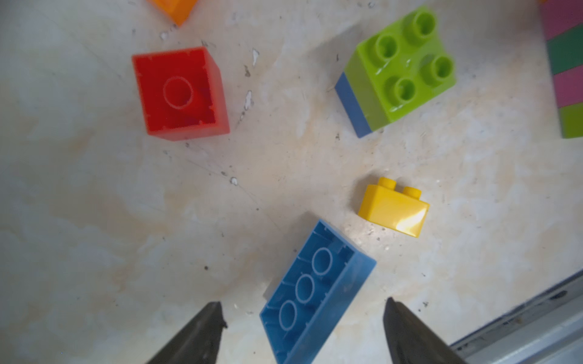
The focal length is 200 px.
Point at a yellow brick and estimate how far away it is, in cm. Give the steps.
Pixel: (394, 208)
Opposite edges: (387, 227), (400, 192)
Apparent size = sqrt((400 - 387)^2 + (227 - 192)^2) = 37 px
Real size: about 1.8 cm
Distance from the camera = focal length * real size / apparent size = 200 * 1.8 / 37 = 9.7 cm
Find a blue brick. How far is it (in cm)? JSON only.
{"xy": [317, 289], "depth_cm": 9.9}
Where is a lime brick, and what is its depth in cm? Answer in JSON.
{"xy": [404, 66], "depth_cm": 7.7}
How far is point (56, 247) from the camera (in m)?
0.112
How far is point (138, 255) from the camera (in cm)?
11.5
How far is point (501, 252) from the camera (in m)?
0.131
